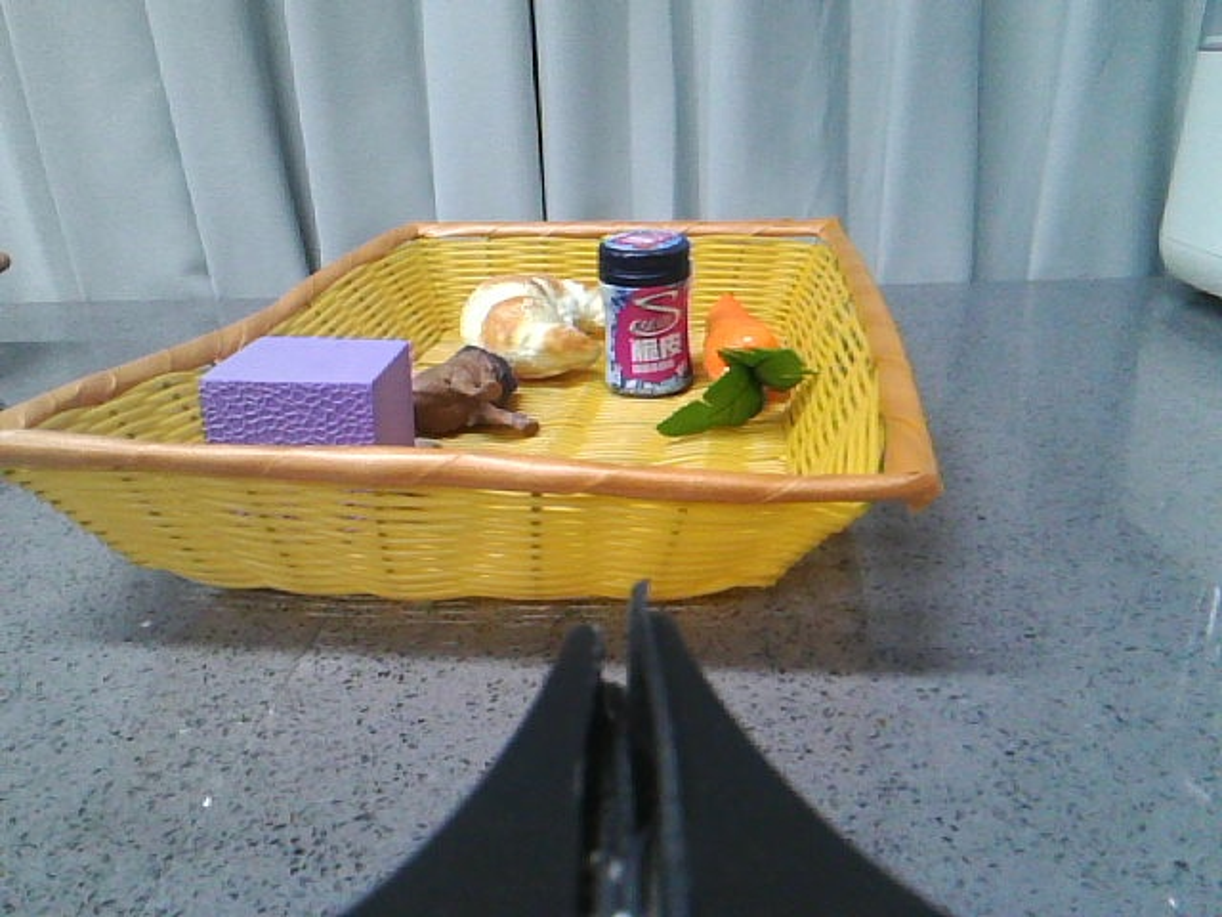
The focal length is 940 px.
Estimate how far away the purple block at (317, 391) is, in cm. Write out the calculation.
Real size ≈ 7.6 cm
Endpoints: (199, 391), (411, 391)
Size in the image = 411 - 199 = 212 px
Depth = focal length × real size / size in the image = 940 × 7.6 / 212 = 33.7 cm
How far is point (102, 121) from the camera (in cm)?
74.6
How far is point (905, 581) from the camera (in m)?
0.329
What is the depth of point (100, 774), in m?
0.255
